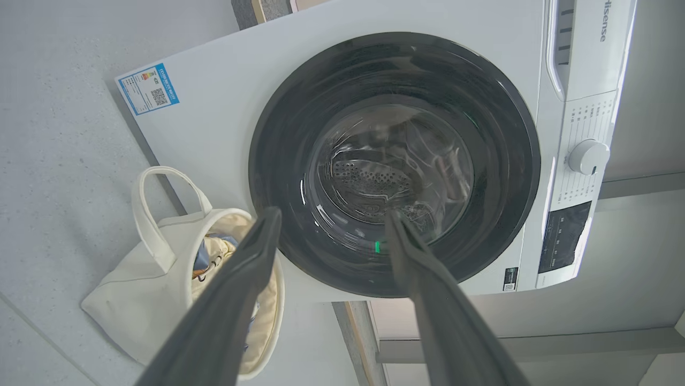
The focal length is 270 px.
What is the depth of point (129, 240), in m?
0.484
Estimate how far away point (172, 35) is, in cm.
67.4
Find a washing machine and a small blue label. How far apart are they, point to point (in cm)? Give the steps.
Washing machine: at (426, 109), depth ≈ 41.8 cm
Small blue label: at (146, 86), depth ≈ 47.0 cm
Offset across the image ≈ 49.4 cm
Depth offset = 47.0 − 41.8 = 5.2 cm
Distance = √(offset across the image² + depth offset²) = √(49.4² + 5.2²) = 49.7 cm
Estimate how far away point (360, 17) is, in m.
0.373
